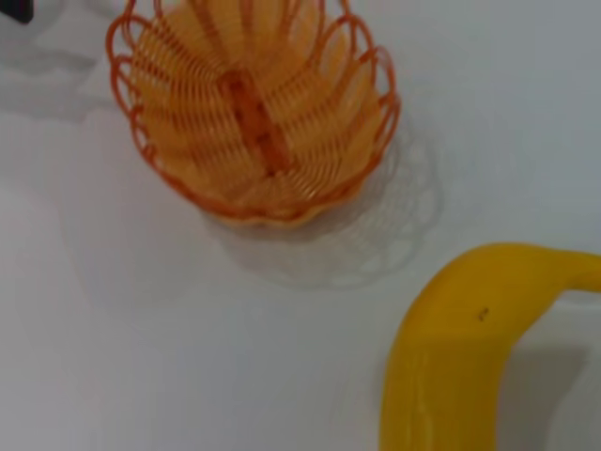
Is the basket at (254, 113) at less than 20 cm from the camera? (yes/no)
No
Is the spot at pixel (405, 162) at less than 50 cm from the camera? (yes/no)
Yes
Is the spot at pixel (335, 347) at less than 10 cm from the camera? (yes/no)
No
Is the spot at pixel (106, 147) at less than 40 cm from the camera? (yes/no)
Yes
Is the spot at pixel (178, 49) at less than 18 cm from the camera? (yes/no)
No
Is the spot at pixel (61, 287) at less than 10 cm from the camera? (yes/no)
No
